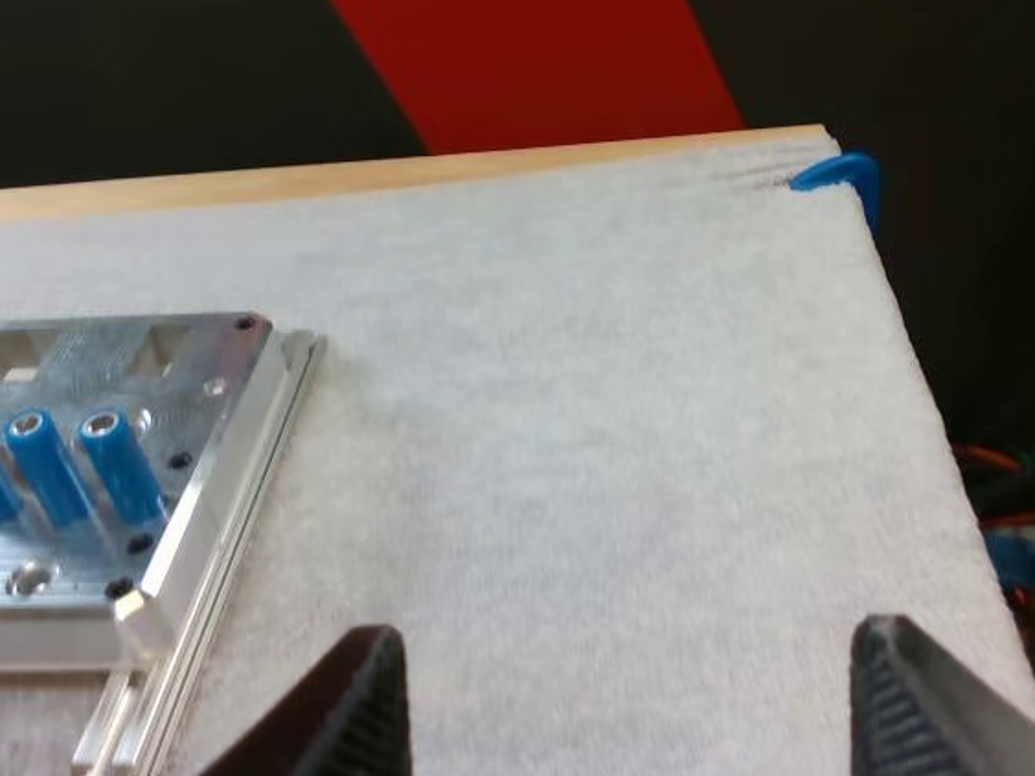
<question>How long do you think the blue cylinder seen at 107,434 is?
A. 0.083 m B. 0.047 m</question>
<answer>B</answer>
